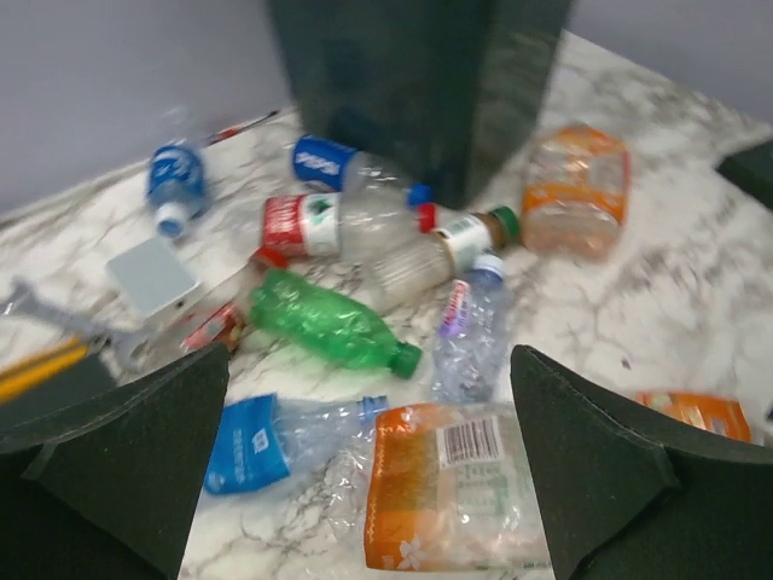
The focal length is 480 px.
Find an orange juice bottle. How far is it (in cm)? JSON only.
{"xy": [577, 181], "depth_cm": 49.0}
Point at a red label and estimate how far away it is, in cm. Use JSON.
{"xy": [283, 230], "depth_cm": 49.1}
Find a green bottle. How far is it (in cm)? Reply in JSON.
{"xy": [315, 317], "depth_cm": 41.2}
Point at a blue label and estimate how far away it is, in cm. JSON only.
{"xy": [245, 462], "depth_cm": 34.8}
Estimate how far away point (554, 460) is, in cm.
11.1
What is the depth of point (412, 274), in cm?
45.5
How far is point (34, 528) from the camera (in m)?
0.068
